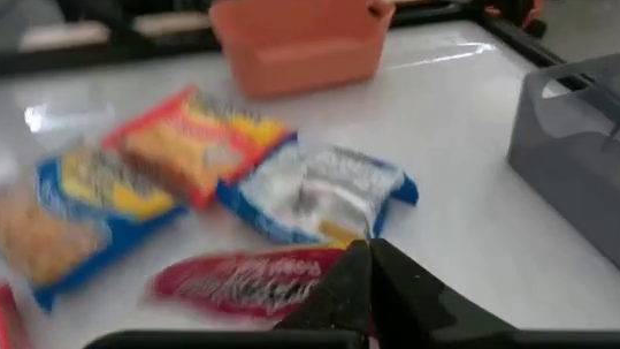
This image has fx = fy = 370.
The camera sees pixel (281, 89) at a depth of 434 millimeters.
The range from the camera to pixel (51, 181) is 306 millimeters.
Subtracting the depth of pixel (289, 177) from that of pixel (216, 54) gives 253 millimeters.
Pixel (483, 288) is at a depth of 248 millimeters.
Between pixel (131, 270) and pixel (184, 151), the one lying at greater depth is pixel (184, 151).
